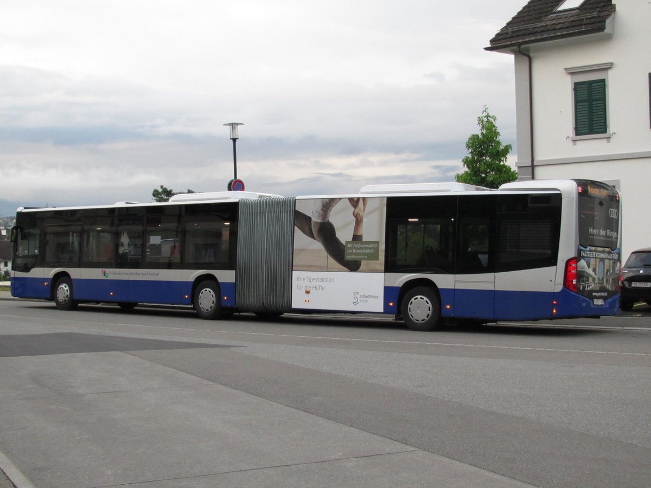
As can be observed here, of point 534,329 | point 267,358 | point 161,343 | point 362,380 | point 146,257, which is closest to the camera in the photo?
point 362,380

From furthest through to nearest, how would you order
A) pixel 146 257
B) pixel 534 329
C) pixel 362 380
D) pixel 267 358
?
1. pixel 146 257
2. pixel 534 329
3. pixel 267 358
4. pixel 362 380

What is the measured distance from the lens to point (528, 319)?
1573 centimetres

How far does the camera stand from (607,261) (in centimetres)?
1611

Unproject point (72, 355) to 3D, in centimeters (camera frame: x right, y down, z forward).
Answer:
(-378, 166, 1240)

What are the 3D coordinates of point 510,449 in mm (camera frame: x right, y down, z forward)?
(1392, 1552, 6266)

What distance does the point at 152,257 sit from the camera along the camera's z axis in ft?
71.0

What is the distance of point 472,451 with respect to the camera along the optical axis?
6.21 meters

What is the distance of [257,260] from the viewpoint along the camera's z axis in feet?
64.6

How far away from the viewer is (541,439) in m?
6.61

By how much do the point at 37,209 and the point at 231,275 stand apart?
27.0 feet

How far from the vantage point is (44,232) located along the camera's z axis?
24406mm

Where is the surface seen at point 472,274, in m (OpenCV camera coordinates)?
(2.89, 0.59, 16.34)

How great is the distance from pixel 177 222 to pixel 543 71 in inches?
496

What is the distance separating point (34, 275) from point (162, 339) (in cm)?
1109

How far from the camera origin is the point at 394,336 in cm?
1588

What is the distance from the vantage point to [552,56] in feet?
84.7

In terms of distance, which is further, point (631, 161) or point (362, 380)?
point (631, 161)

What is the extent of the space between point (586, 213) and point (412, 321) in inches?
161

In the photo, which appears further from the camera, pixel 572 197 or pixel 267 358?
pixel 572 197

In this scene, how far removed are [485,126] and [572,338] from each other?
97.0 feet

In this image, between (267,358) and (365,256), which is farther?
(365,256)

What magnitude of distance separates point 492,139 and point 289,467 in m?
39.4
